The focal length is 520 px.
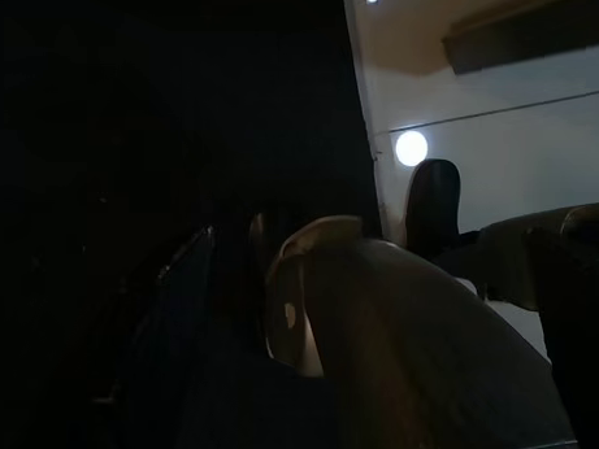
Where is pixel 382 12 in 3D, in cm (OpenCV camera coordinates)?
(10.0, -25.6, 60.5)

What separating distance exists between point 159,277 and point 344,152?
53.8 cm

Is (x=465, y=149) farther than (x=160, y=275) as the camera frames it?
Yes

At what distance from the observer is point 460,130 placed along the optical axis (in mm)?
643

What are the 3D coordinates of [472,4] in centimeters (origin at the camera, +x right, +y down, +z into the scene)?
(22.0, -28.0, 62.7)

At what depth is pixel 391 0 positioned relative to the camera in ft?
1.983

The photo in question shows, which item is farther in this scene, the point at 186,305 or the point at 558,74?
the point at 558,74

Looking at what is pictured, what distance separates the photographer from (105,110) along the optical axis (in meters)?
0.550

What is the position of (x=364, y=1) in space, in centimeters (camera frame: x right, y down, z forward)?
(7.7, -26.5, 59.6)

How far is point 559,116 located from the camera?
67.2cm

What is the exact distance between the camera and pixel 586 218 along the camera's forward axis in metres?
0.370

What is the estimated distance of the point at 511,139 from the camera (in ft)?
2.165

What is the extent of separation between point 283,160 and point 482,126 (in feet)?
0.872

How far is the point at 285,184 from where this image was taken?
600 millimetres

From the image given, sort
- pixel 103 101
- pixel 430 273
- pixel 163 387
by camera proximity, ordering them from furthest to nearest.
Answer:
pixel 103 101 > pixel 430 273 > pixel 163 387

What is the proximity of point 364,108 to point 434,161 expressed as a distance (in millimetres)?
119

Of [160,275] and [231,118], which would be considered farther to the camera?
[231,118]

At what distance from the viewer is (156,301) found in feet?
0.268

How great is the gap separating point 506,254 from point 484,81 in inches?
11.45

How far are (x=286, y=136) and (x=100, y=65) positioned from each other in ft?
0.685

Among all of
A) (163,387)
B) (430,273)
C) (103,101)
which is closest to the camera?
(163,387)

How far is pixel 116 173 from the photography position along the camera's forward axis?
56.0cm
